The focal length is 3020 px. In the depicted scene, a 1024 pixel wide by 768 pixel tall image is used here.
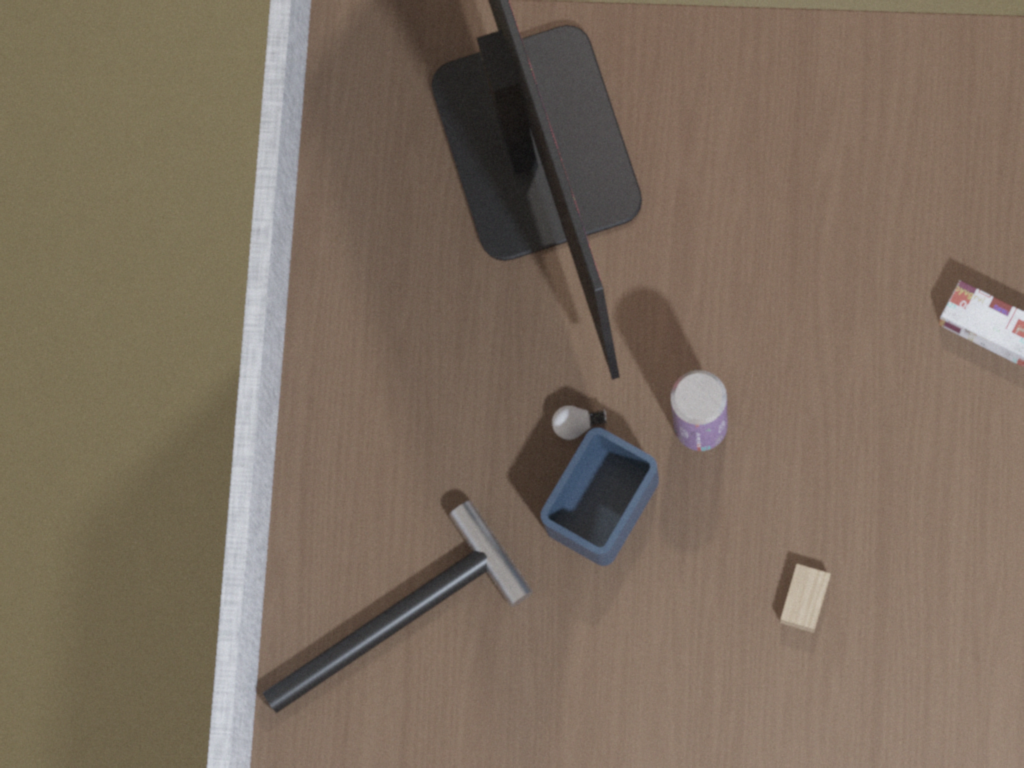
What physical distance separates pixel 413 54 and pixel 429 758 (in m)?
0.724

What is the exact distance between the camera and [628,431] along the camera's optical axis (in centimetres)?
300.9

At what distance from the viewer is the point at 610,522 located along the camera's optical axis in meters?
2.987

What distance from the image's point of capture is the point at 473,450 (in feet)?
9.897

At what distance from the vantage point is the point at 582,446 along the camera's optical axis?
2937mm

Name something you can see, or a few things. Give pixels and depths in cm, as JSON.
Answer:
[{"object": "bin", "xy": [600, 496], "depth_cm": 299.4}, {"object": "can", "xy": [699, 410], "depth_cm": 287.1}]

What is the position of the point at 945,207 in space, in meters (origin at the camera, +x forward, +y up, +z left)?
(3.035, 0.177, -0.435)

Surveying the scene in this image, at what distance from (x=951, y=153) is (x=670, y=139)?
28.4cm

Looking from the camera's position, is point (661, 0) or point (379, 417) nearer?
point (379, 417)

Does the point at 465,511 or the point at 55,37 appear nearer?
the point at 465,511

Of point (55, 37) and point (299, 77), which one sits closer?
point (299, 77)

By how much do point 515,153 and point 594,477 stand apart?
1.086 feet

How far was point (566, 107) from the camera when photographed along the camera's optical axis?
3.078 m

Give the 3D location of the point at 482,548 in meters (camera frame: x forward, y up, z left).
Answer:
(2.968, -0.162, 0.029)

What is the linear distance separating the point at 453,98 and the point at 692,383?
428 mm

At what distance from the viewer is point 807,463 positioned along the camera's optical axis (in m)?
2.988

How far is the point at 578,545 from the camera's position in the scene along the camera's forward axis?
2.928 meters

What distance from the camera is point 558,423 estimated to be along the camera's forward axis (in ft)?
9.796
